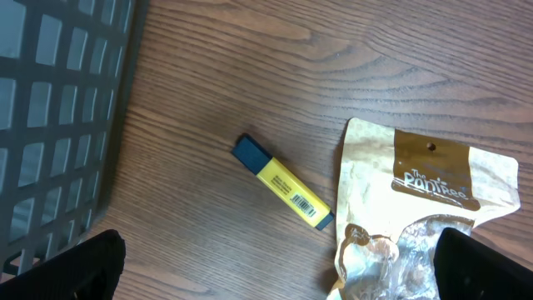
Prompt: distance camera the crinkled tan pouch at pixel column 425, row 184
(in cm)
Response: 22 cm

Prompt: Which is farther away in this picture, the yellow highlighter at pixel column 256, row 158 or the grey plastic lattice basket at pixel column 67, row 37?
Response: the yellow highlighter

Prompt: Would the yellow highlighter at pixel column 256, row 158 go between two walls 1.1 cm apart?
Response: no

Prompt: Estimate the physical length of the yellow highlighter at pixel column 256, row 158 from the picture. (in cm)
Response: 11 cm

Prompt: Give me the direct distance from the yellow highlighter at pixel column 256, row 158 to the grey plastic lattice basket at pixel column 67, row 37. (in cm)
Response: 16 cm

